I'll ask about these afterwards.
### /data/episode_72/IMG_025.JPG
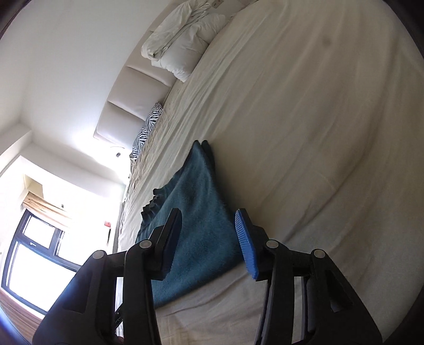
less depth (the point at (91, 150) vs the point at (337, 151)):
the point at (337, 151)
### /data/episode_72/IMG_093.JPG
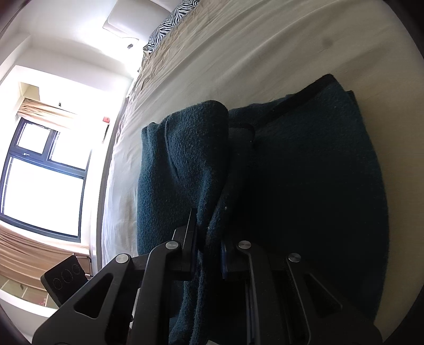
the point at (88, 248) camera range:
184 centimetres
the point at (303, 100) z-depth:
12 centimetres
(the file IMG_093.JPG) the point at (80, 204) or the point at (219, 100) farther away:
the point at (80, 204)
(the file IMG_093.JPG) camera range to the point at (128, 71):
173 centimetres
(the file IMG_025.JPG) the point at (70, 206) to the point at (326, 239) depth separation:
173 centimetres
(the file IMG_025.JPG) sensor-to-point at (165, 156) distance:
60 centimetres
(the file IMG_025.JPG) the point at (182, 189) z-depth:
32 centimetres
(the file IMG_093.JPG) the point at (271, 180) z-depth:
13 centimetres
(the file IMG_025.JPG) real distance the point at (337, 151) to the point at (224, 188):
16 centimetres
